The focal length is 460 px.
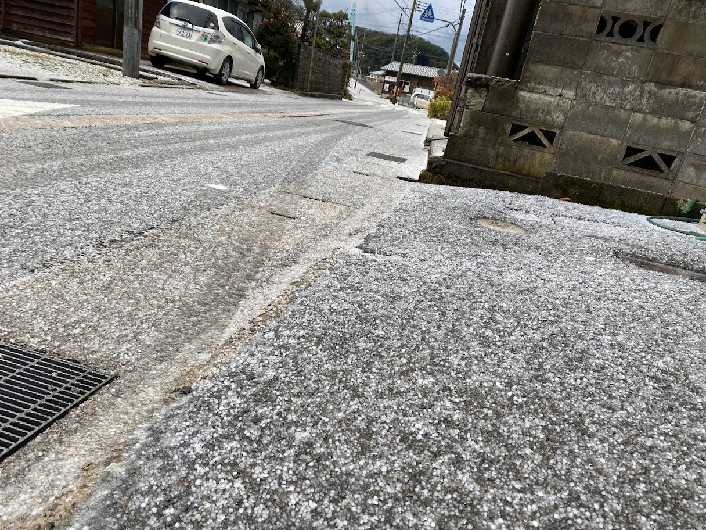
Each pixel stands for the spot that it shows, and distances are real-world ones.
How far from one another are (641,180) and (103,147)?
18.4ft

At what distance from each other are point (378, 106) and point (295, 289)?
31098mm

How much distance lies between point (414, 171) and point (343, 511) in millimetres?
5568

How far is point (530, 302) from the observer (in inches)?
93.6

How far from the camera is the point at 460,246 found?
3.14 meters

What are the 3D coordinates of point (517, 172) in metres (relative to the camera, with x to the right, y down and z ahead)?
(1.96, -1.10, 5.43)

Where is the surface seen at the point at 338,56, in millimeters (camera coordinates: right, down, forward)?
(-938, -13770, 30125)

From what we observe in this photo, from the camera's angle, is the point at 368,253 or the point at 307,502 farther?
the point at 368,253

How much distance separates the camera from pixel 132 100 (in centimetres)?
784

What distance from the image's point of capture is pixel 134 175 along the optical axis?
3.63 m

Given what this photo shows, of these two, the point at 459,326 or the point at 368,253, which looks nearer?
the point at 459,326

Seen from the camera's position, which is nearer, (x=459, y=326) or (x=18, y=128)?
(x=459, y=326)

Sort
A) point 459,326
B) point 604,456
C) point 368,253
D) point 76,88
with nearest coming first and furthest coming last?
1. point 604,456
2. point 459,326
3. point 368,253
4. point 76,88

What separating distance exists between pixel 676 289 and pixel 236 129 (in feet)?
19.8

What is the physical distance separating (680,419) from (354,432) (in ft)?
3.89

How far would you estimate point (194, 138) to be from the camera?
5605 millimetres

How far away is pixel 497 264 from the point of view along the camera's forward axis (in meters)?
2.88

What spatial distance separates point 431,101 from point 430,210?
17579 millimetres

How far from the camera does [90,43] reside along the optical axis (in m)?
15.7

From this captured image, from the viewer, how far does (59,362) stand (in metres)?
1.52

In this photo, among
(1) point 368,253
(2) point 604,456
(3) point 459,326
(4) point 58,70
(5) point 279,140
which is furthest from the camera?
(4) point 58,70

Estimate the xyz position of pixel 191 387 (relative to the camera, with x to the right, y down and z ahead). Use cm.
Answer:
(-52, 40, 148)

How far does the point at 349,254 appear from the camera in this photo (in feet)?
9.09
